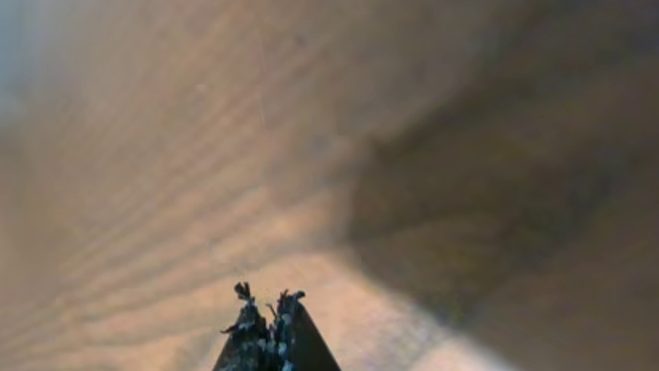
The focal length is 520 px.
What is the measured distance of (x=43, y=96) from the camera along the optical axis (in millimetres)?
192

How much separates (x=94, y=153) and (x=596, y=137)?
0.508 feet

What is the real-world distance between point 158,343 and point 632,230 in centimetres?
14.8

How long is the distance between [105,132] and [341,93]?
0.099 meters

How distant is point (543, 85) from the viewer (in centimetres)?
8.5

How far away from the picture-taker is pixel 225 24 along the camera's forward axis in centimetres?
12.3

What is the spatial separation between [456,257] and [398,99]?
0.031 m

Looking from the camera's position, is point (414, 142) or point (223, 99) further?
point (223, 99)

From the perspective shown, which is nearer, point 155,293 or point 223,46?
point 223,46

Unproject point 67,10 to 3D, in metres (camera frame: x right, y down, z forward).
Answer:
(-0.091, -0.061, 0.167)

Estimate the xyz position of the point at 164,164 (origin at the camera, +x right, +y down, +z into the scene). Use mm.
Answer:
(-50, -6, 151)

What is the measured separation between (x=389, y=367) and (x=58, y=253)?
0.164 metres

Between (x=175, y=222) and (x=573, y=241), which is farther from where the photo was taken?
(x=175, y=222)

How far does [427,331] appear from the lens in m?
0.109

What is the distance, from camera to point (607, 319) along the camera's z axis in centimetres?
8.8

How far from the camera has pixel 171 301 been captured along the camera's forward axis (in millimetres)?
165

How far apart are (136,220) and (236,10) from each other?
84 mm

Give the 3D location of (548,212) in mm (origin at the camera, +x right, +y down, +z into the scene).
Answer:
(35, 4, 90)

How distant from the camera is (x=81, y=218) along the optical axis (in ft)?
0.633

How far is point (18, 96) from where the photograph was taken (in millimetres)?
207

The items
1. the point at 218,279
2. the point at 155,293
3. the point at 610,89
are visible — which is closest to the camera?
the point at 610,89

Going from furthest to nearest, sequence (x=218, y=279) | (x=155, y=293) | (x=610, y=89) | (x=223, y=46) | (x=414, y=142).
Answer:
(x=155, y=293) → (x=218, y=279) → (x=223, y=46) → (x=414, y=142) → (x=610, y=89)

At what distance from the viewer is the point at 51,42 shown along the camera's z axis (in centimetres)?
17.9
